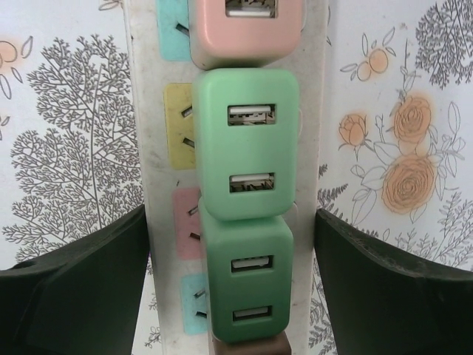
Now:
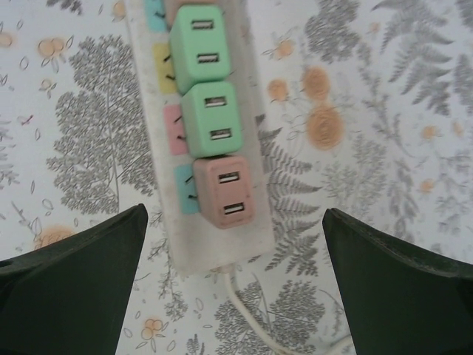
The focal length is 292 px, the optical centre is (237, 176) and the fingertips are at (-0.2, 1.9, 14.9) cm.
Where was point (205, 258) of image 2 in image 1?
out of view
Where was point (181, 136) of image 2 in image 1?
[195, 233]
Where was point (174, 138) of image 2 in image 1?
[186, 236]
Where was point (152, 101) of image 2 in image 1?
[156, 179]
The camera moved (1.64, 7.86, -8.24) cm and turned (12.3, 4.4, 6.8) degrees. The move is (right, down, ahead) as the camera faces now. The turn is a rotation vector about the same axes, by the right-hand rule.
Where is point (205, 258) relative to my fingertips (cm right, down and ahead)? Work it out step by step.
Same point in image 1: out of view, so can't triangulate
Depth ~ 20.8 cm
Right of the camera = (x - centre x) * depth / focal length = (205 - 237) * 20.8 / 292 = -2.3 cm
Down from the camera = (y - centre y) * depth / focal length = (258 - 176) * 20.8 / 292 = 5.8 cm
From the fingertips = (right, down, depth) - fingertips = (-2.3, 5.8, 20.8) - (-0.2, 1.9, 14.9) = (-2.1, 3.9, 5.9) cm
Is that point where the fingertips would close? no
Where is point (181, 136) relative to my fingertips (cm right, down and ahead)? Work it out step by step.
Same point in image 1: (195, 233)
Lens distortion: small
With the camera's turn undone = (195, 233) rotated by (-12.3, -4.4, -6.8) degrees = (180, 310)
Disparity in y = 310 - 136 = 174 px
Pixels from centre = 310 - 176 = 134 px
Depth = (focal length * move down - pixels from centre * move ahead) / disparity = (292 * 7.86 - 134 * (-8.24)) / 174 = (2295.12 - (-1104.16)) / 174 = 3399.28 / 174 = 19.5 cm
Right of the camera = (x - centre x) * depth / focal length = (181 - 237) * 19.5 / 292 = -3.7 cm
Down from the camera = (y - centre y) * depth / focal length = (136 - 176) * 19.5 / 292 = -2.7 cm
From the fingertips = (right, down, depth) - fingertips = (-3.7, -2.7, 19.5) - (-0.2, 1.9, 14.9) = (-3.5, -4.6, 4.6) cm
Is that point where the fingertips would close? no
